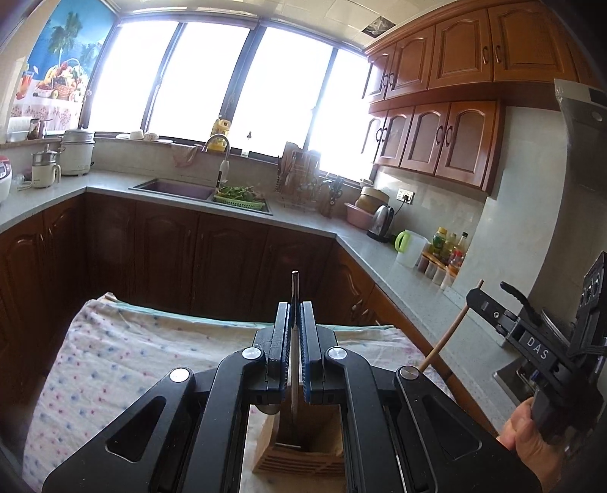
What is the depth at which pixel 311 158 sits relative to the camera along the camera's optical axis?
4.638ft

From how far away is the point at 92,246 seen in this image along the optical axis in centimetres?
98.2

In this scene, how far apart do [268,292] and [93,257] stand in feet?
3.556

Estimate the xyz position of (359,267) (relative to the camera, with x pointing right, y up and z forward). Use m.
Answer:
(0.286, -0.077, 0.966)

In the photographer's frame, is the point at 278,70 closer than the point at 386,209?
No

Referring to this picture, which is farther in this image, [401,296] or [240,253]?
[240,253]

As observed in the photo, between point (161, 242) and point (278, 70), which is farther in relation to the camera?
point (278, 70)

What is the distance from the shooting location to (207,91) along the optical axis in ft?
4.669

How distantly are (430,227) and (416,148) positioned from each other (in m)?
0.481

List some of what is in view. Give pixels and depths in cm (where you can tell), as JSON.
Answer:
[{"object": "dish rack", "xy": [303, 182], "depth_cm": 145.6}, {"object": "thin metal utensil", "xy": [294, 341]}, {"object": "wooden holder block", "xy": [299, 451]}, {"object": "jug", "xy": [409, 246], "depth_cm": 100.7}, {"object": "sink", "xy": [174, 188], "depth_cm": 135.6}, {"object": "U-shaped counter", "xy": [382, 258], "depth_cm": 104.3}]

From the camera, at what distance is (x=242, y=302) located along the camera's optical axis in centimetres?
130.2

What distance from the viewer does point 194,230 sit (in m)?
1.084

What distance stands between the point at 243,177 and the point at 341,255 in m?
0.865

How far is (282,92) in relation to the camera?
152.9 centimetres

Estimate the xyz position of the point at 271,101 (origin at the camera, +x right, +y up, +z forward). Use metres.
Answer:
(-0.155, 1.135, 1.545)

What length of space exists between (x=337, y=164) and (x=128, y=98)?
1882 millimetres

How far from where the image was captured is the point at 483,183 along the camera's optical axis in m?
0.644

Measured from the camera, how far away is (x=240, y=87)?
144.6 cm
